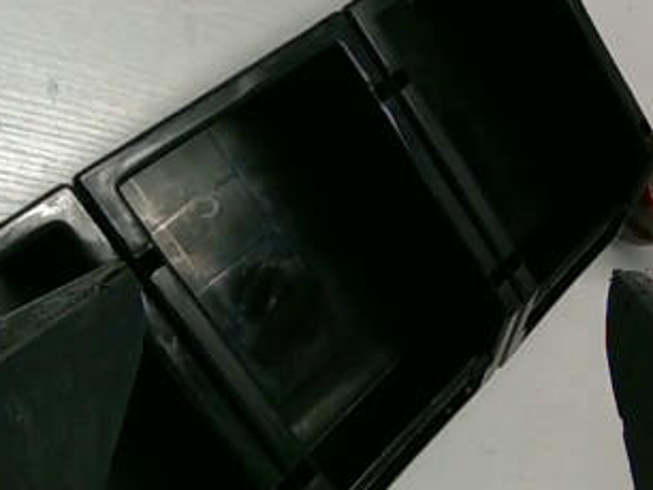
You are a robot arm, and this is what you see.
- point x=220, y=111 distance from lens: 285 millimetres
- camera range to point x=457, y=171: 332 millimetres
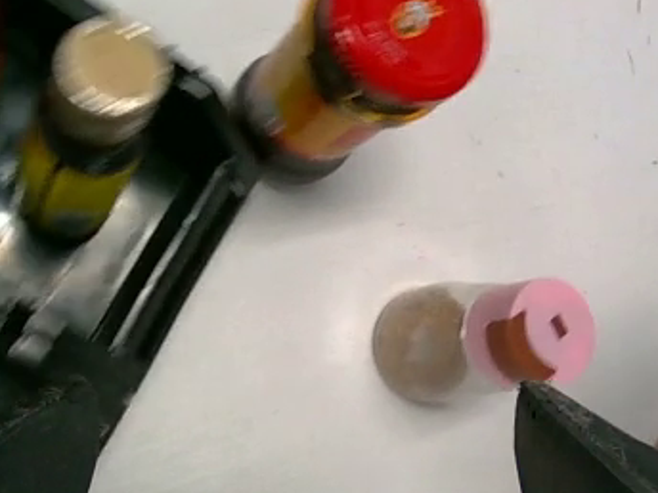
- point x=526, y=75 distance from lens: 472 millimetres
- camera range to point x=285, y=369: 375 millimetres
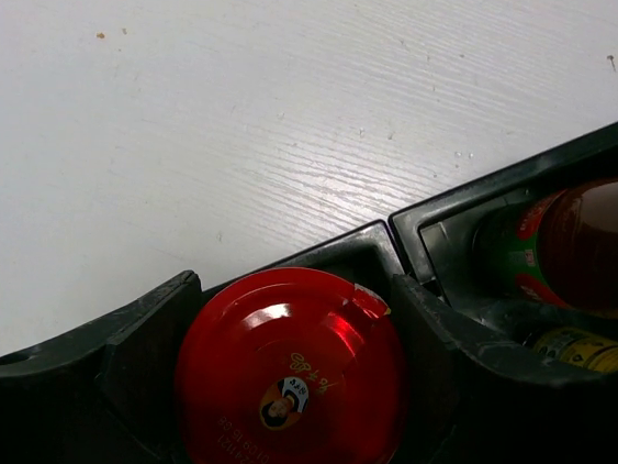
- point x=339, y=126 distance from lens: 263 millimetres
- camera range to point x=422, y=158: 259 millimetres
